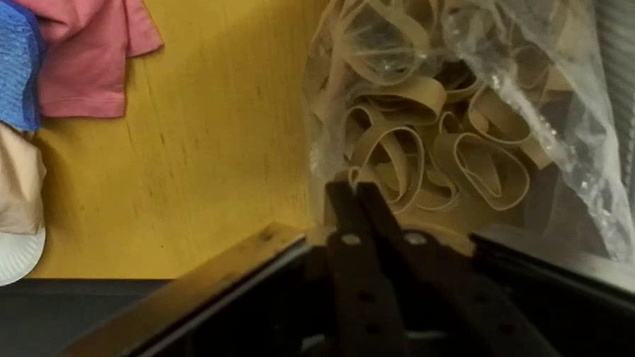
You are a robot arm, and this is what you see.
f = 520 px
### Estimate how far from the lens the spot at (390, 323) is. Answer in meters. Tell me briefly.
Its depth is about 0.093 m.

### Tell me the distance from the viewpoint to the spot at (501, 111). Answer in meters. Tell me briefly.
The camera is 0.239 m from the spot at (501, 111).

### How far is it from the spot at (501, 111) over to the spot at (158, 112)? Answer in meters. Tell me briefly.
0.303 m or so.

### Camera distance of the spot at (479, 311)? Answer in meters. Tell me briefly.
I'd say 0.097 m.

